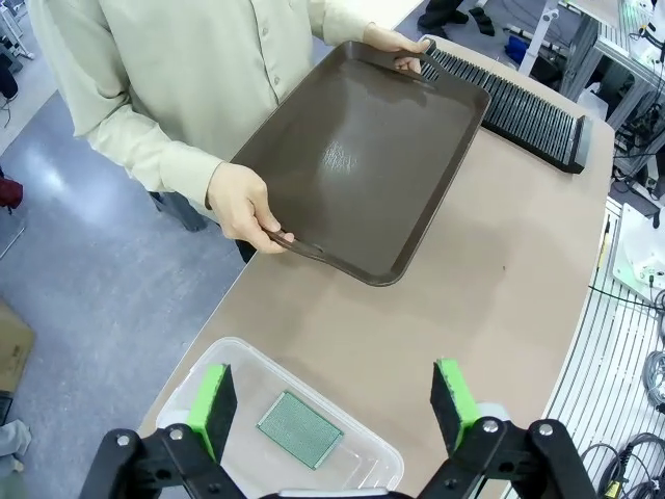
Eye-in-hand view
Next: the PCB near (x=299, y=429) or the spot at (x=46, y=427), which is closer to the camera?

PCB near (x=299, y=429)

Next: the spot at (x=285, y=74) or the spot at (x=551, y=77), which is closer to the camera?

spot at (x=285, y=74)

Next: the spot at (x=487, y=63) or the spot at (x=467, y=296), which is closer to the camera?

spot at (x=467, y=296)

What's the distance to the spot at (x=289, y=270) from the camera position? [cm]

65.2

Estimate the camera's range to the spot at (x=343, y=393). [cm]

57.4

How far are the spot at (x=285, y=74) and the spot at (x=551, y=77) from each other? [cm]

226.5

